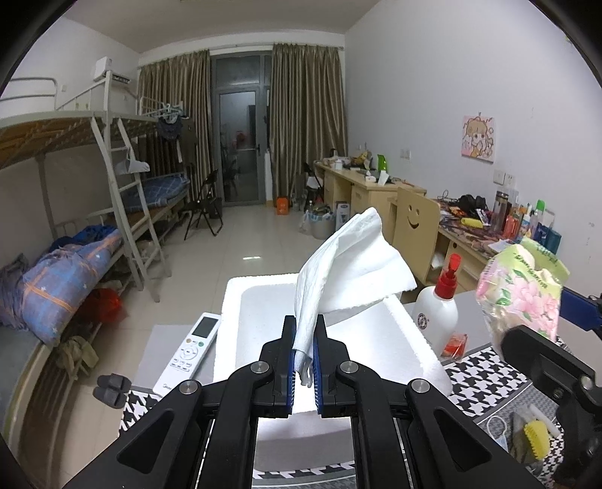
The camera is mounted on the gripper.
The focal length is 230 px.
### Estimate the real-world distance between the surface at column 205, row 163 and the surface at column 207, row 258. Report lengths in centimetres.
I get 182.3 cm.

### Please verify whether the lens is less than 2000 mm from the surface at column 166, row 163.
No

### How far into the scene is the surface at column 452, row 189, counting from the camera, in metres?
It's 1.403 m away.

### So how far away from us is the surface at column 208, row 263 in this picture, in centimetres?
209.0 cm.

